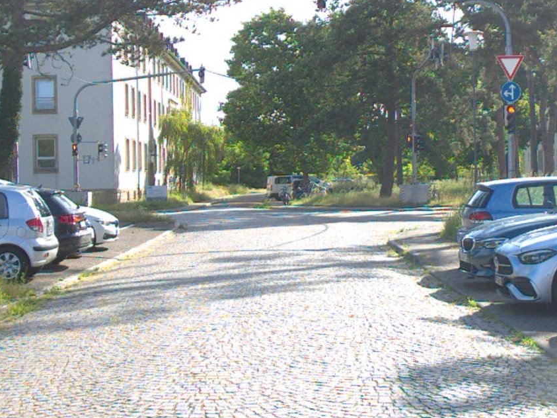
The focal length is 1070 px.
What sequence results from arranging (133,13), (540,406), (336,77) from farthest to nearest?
(336,77)
(133,13)
(540,406)

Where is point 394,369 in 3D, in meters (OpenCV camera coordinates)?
(0.95, 1.24, 8.69)

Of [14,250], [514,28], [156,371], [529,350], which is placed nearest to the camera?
[156,371]

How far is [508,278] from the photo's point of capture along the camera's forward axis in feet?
41.1

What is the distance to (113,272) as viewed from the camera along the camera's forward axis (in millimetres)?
19685

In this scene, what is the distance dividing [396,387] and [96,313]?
6009 mm

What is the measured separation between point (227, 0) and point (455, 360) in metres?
29.1

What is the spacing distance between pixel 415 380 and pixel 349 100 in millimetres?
55767

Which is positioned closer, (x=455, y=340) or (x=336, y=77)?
(x=455, y=340)

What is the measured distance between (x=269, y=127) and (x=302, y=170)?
11.9 feet

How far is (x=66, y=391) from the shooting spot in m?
7.98

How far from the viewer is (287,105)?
7595 centimetres

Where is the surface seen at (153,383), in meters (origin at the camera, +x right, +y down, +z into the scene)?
(-0.94, 1.25, 8.14)

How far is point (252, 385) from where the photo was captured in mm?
8018

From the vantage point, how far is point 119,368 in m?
8.98

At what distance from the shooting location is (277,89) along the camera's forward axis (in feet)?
235

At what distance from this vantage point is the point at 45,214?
17.9 meters

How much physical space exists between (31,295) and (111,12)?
2141 cm

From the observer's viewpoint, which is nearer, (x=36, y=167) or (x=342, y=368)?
(x=342, y=368)

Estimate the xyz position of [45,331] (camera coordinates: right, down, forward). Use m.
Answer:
(-2.50, 1.26, 11.62)

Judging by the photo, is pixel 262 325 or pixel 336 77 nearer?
pixel 262 325

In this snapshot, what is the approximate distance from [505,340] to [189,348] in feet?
10.4

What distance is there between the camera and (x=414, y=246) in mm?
23194
